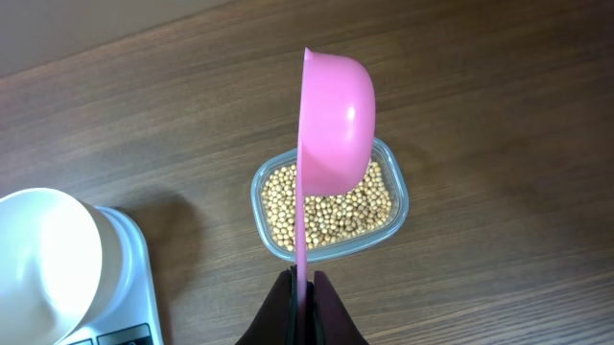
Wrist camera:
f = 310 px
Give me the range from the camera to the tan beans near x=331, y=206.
0.349 m
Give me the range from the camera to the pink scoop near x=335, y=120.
0.114 m
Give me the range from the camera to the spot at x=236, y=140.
0.431 m
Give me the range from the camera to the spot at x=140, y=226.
0.416 m
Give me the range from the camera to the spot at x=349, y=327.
0.061 m
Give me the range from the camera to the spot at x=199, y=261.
0.397 m
